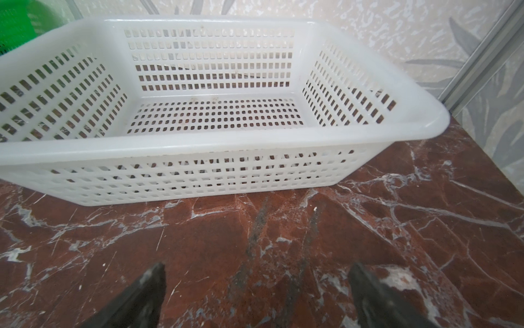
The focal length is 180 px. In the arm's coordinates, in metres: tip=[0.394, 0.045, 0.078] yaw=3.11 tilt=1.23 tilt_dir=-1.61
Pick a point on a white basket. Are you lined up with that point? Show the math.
White basket: at (186, 107)
Going straight down, the gripper lands at: (250, 300)
Offset right in the picture: about -0.106 m
Offset up in the picture: about 0.244 m
Picture right, in the arm's axes = (cos(yaw), sin(yaw)) = (cos(3.11), sin(3.11)) = (-1.000, 0.032)
Picture up, in the arm's axes = (-sin(yaw), cos(yaw)) = (-0.032, -1.000)
Move = offset right * picture right + offset up * picture up = -0.106 * (-1.000, 0.032) + 0.244 * (-0.032, -1.000) = (0.098, -0.247) m
New position = tip + move = (0.394, 0.045) + (0.098, -0.247) = (0.492, -0.202) m
Distance to move = sqrt(0.098^2 + (-0.247)^2) = 0.266 m
Lined up (within 0.02 m)? 0.266 >= 0.02, so no
